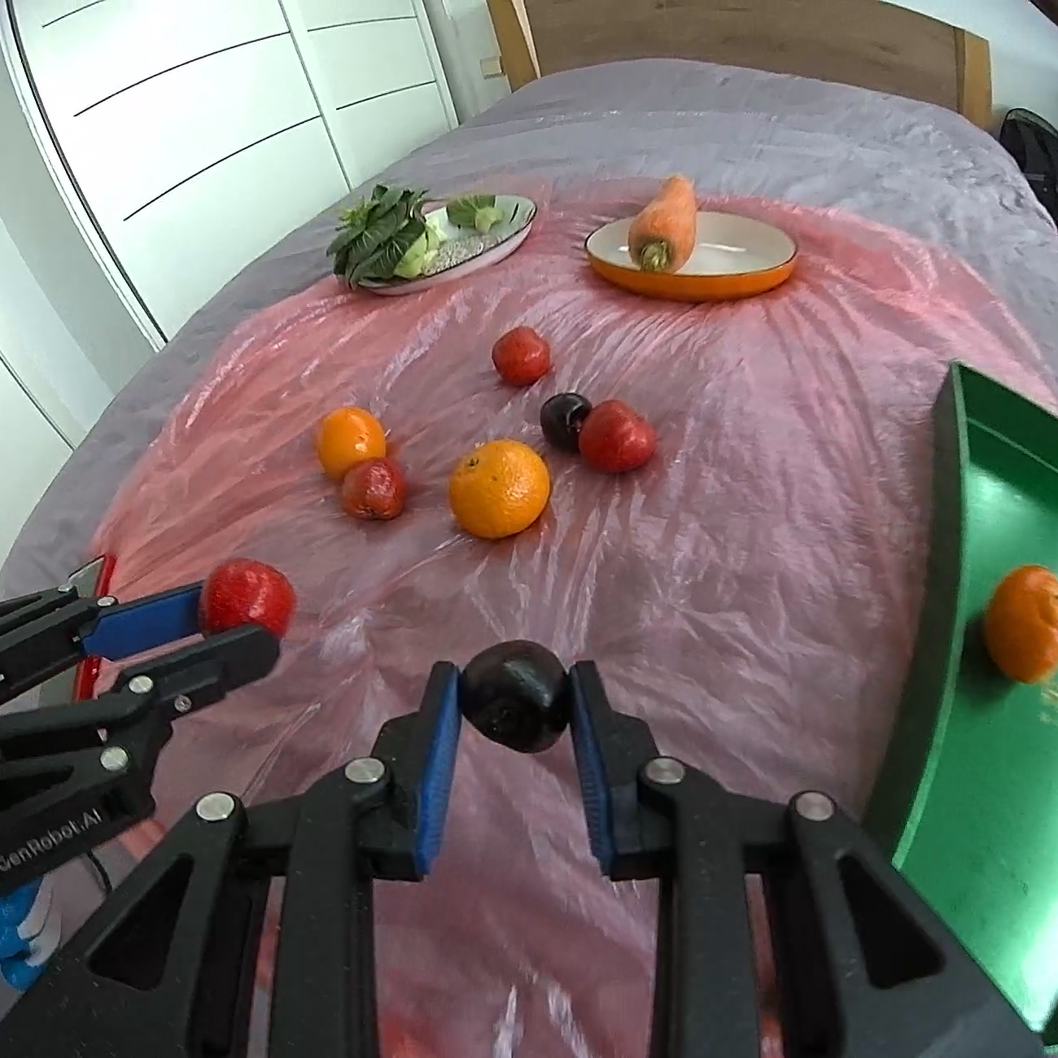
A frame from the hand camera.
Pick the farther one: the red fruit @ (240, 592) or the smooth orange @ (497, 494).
The smooth orange.
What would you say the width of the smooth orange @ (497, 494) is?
Roughly 4.5 cm.
